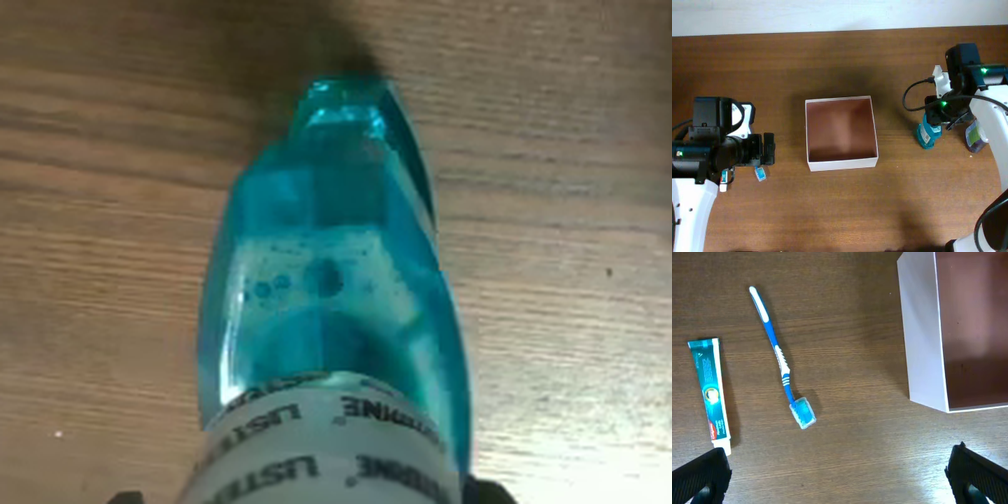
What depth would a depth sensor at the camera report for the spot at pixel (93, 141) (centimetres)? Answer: about 23 centimetres
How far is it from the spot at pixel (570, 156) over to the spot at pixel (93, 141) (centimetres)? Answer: about 14 centimetres
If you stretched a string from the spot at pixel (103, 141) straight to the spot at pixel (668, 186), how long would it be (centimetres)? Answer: about 16 centimetres
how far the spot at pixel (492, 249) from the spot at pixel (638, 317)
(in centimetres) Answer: about 5 centimetres
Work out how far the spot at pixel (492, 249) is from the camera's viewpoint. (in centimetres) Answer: about 24 centimetres
